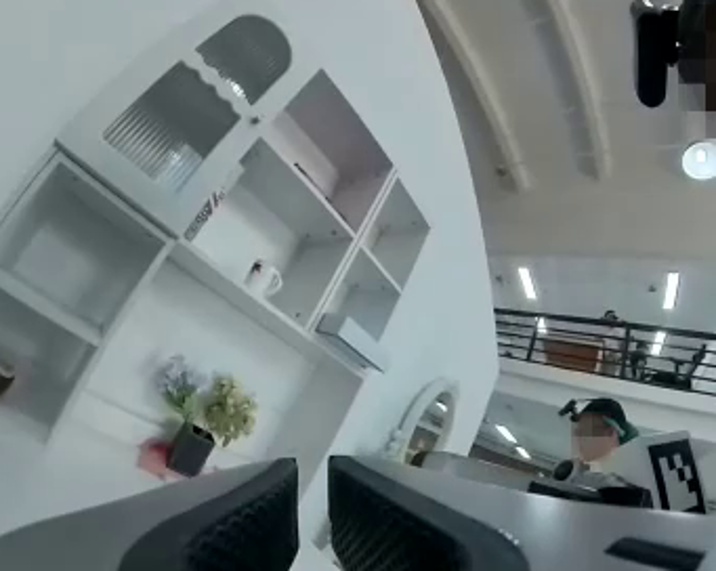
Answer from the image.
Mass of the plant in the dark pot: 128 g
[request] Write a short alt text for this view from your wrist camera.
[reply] A tilted view of a white shelf unit with a few items on it, seen over a gripper in a large indoor space.
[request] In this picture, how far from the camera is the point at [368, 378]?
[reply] Approximately 101 cm.
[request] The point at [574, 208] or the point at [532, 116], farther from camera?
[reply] The point at [574, 208].
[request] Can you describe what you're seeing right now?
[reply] Past my two dark gripper fingers I see a tilted view of a white shelving unit with a mug and a potted plant, and to the right a person in a cap below a railed upper level.
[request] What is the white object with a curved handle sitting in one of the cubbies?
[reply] a mug
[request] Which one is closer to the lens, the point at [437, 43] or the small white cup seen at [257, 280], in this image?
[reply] The small white cup seen at [257, 280].
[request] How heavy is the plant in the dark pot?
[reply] The plant in the dark pot has a mass of 128 g.
